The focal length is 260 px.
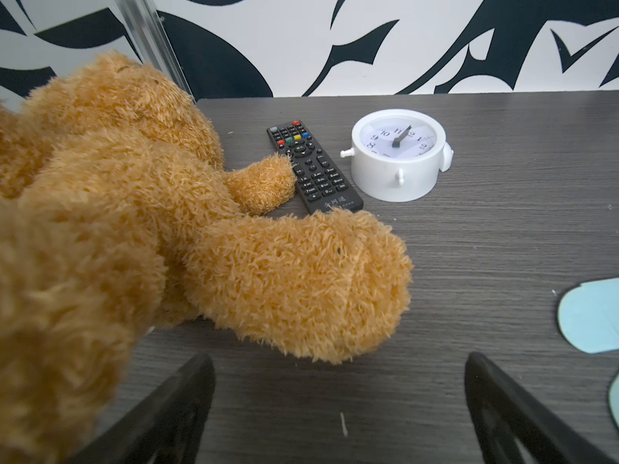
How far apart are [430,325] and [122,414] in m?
0.191

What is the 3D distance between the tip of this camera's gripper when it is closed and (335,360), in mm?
26

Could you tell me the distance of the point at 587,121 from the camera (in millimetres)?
274

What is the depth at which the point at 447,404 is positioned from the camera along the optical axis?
14.0cm

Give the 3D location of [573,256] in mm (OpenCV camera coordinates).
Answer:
(201, 18, 178)

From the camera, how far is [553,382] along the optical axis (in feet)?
0.447

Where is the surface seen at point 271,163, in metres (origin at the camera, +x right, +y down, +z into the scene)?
(-0.033, -0.058, 0.236)

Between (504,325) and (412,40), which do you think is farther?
(412,40)

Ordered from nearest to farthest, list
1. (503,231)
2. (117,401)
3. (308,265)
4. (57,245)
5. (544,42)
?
1. (57,245)
2. (308,265)
3. (117,401)
4. (503,231)
5. (544,42)

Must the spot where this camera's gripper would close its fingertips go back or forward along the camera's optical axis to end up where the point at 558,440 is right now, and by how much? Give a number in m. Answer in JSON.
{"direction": "back", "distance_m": 0.046}

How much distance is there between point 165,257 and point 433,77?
42.6 cm

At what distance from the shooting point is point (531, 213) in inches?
8.16

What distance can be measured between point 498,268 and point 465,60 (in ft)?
1.072

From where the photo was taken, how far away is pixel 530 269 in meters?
0.178

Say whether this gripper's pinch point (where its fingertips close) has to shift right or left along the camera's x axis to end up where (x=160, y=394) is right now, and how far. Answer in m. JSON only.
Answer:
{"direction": "left", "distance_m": 0.053}

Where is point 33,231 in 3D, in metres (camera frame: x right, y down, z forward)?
(-0.065, 0.000, 0.069)

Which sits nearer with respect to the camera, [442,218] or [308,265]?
[308,265]

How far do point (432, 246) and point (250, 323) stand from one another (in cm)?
15.1

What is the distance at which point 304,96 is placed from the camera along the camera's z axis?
0.431m

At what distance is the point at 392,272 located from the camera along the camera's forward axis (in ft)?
0.385

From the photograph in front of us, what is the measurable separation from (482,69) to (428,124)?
229mm

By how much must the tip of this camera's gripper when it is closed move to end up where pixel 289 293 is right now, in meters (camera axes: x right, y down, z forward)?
(-0.017, -0.022, 0.020)

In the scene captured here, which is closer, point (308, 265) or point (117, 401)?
point (308, 265)

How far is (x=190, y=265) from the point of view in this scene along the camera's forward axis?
0.140 metres

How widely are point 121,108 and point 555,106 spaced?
0.471 m

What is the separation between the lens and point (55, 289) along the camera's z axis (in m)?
0.062

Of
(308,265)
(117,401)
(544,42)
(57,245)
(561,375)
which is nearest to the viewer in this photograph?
(57,245)
